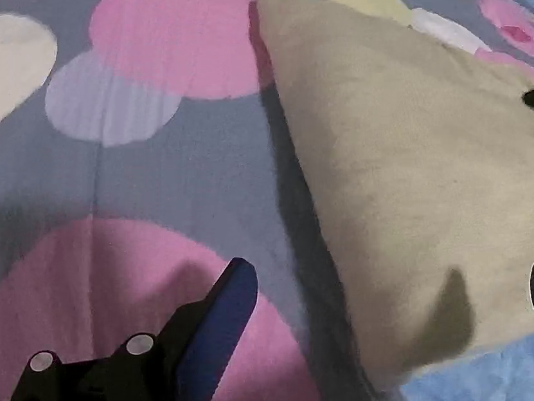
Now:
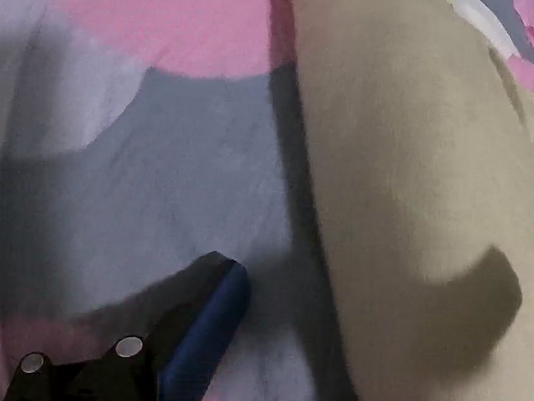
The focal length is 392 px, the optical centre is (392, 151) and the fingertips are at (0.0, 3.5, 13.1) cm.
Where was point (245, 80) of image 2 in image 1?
[244, 96]
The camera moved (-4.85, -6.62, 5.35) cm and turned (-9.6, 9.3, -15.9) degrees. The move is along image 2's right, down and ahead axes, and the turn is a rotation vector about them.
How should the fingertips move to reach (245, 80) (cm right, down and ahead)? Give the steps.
Same point in image 1: (244, 96)
Lens distortion: small
Corrected for the turn = (244, 96) rotated by (9.6, -9.3, 15.9) degrees = (191, -34)
Parallax in y = -34 - 80 = -114 px
Pixels from centre = -34 - 151 = -185 px
Depth = (focal length * move down - pixels from centre * move ahead) / parallax = (392 * (-6.62) - (-185) * 5.35) / (-114) = (-2595.04 - (-989.75)) / (-114) = -1605.29 / (-114) = 14.1 cm
Right of the camera ≈ -5.6 cm
Down from the camera ≈ -2.7 cm
Offset = (right, down, depth) - fingertips = (-5.6, -2.7, 14.1) - (0.0, 3.5, 13.1) = (-5.6, -6.2, 1.0) cm
Between the fingers? no
